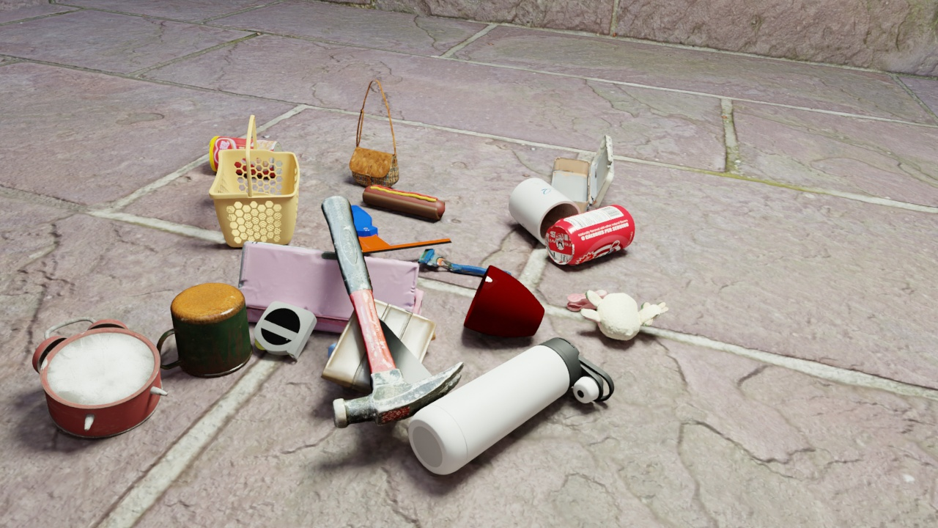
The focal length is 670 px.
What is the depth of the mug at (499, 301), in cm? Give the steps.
Endpoints: (475, 294), (540, 323)
True size ≈ 9.5 cm
Apparent size = √((540 - 475)² + (323 - 294)²) = 71 px
Distance = focal length · true size / apparent size = 670 · 9.5 / 71 = 89.6 cm
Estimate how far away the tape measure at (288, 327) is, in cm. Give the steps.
Endpoints: (258, 320), (308, 340)
True size ≈ 6.6 cm
Apparent size = √((308 - 258)² + (340 - 320)²) = 54 px
Distance = focal length · true size / apparent size = 670 · 6.6 / 54 = 81.9 cm
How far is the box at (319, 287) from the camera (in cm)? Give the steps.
Endpoints: (238, 281), (421, 303)
True size ≈ 23.8 cm
Apparent size = √((421 - 238)² + (303 - 281)²) = 184 px
Distance = focal length · true size / apparent size = 670 · 23.8 / 184 = 86.7 cm
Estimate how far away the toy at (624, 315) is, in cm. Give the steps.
Endpoints: (585, 293), (665, 312)
True size ≈ 11.0 cm
Apparent size = √((665 - 585)² + (312 - 293)²) = 82 px
Distance = focal length · true size / apparent size = 670 · 11.0 / 82 = 89.9 cm
